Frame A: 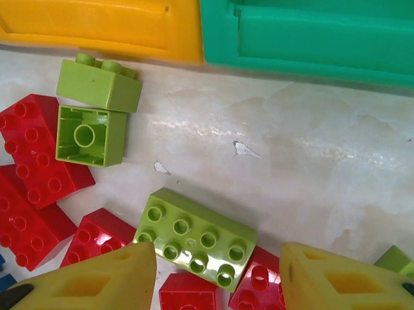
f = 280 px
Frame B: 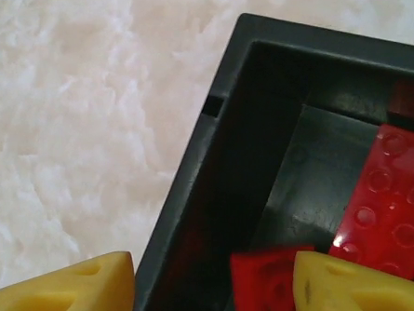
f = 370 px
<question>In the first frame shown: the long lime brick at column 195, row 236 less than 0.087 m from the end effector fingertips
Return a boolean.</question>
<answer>True</answer>
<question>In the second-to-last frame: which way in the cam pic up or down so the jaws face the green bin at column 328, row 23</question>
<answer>Shift up.</answer>
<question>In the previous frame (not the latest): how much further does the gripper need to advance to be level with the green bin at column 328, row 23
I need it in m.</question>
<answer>About 0.048 m along the axis.</answer>
